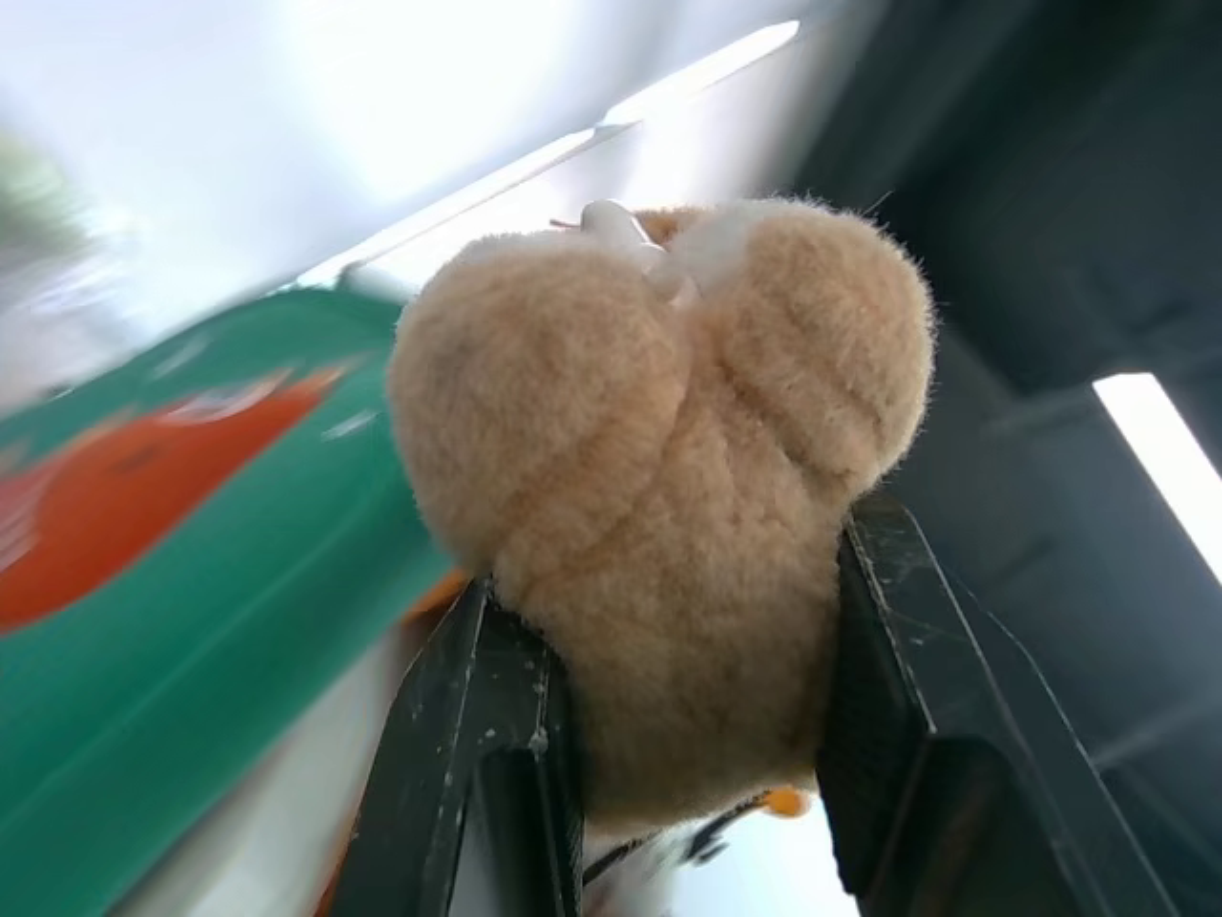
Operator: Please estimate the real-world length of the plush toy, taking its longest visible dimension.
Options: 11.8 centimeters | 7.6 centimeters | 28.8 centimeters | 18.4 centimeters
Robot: 7.6 centimeters
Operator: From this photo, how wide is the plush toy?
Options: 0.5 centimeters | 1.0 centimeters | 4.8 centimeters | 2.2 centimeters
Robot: 4.8 centimeters
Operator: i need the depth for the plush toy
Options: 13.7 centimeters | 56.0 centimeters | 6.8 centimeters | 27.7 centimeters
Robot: 6.8 centimeters
